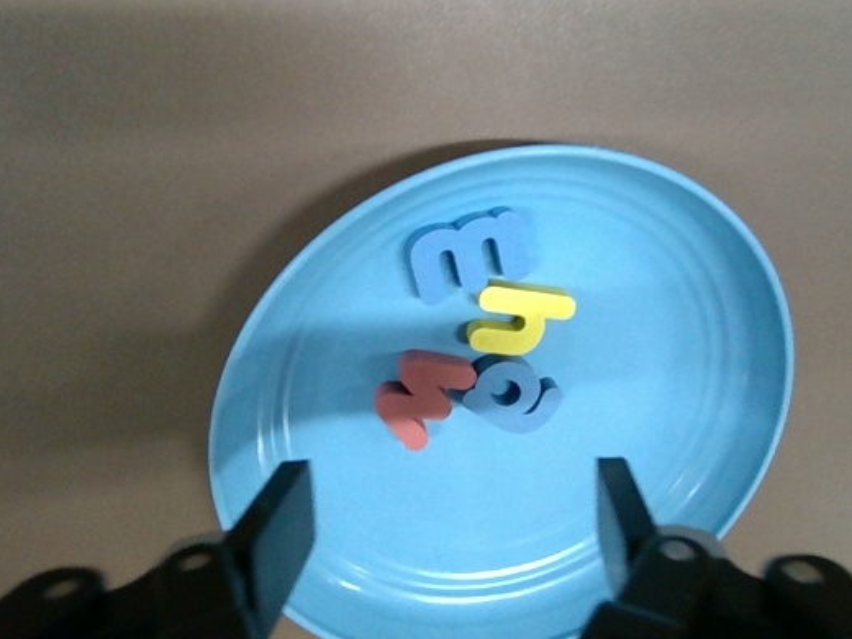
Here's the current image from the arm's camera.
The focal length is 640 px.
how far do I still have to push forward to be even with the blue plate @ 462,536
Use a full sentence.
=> In the gripper's forward direction, the gap from the tips to the blue plate @ 462,536 measures 6.8cm.
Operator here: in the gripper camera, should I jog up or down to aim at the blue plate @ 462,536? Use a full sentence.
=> Going by the hand-eye camera, the hand must shift toward the blue plate @ 462,536 down.
